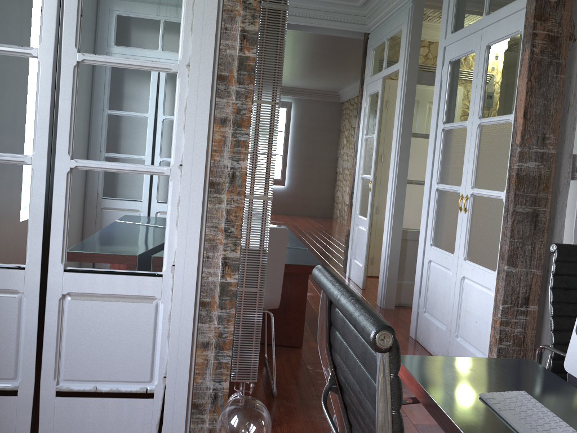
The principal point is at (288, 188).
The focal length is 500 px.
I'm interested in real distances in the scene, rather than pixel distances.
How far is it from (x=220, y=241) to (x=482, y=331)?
1.71 metres

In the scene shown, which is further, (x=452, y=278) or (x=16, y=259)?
(x=452, y=278)

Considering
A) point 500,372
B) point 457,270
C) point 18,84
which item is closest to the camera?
point 500,372

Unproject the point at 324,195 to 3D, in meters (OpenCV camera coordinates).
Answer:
(0.87, 0.18, 12.08)

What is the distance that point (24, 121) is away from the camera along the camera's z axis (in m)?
2.02

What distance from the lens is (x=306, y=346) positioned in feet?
11.2

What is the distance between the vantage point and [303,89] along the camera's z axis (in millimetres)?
11699

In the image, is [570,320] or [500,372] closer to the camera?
[500,372]

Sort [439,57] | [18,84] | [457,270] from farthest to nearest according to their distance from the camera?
[439,57] > [457,270] > [18,84]

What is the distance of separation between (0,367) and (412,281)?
138 inches

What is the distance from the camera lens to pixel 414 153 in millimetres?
4599

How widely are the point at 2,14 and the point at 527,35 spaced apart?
2188mm

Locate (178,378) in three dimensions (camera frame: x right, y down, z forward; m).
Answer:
(-0.47, 0.81, 2.14)

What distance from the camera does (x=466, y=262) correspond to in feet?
10.2

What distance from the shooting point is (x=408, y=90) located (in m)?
4.44

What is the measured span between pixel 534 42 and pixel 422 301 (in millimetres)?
2123

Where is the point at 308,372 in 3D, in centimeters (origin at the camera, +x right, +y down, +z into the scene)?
(12, 111, 300)

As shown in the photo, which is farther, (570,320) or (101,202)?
(101,202)

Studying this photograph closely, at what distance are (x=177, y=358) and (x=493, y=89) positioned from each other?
7.56ft

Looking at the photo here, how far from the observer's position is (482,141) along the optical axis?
3.05 meters

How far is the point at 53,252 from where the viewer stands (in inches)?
80.6

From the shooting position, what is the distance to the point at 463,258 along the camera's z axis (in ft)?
10.3

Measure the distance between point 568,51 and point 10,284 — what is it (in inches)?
102
